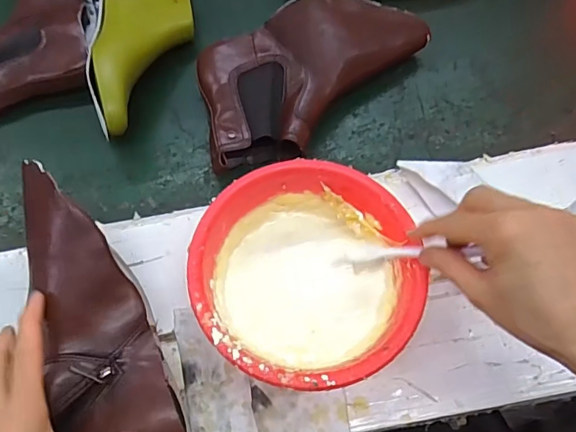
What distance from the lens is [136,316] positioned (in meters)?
0.383

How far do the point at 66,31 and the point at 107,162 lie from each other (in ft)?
0.612

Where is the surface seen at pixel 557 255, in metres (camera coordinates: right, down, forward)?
(0.159, 0.024, 0.280)

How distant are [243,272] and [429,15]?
45.0 centimetres

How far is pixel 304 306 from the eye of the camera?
425 mm

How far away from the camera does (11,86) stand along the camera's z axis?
1.868 feet

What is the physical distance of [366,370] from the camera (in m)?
0.346

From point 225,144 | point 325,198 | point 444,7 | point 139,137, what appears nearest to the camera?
point 325,198

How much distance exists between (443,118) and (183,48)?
0.353 metres

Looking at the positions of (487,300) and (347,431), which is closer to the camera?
(487,300)

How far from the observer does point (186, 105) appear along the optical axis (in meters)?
0.589

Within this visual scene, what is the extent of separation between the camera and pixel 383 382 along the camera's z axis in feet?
1.350

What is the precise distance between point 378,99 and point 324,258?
24.3cm

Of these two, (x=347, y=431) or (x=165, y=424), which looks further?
(x=347, y=431)

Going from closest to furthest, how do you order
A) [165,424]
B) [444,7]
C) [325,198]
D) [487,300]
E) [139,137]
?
[487,300], [165,424], [325,198], [139,137], [444,7]

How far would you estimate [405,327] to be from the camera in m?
0.363

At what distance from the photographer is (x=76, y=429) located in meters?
0.340

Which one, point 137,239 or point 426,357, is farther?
point 137,239

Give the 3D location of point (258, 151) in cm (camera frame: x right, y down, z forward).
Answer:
(-3.4, -7.4, 54.1)

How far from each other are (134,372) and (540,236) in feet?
1.023

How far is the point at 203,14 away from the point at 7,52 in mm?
262

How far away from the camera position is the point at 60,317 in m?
0.363

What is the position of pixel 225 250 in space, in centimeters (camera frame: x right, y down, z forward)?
(-5.8, 3.3, 42.5)
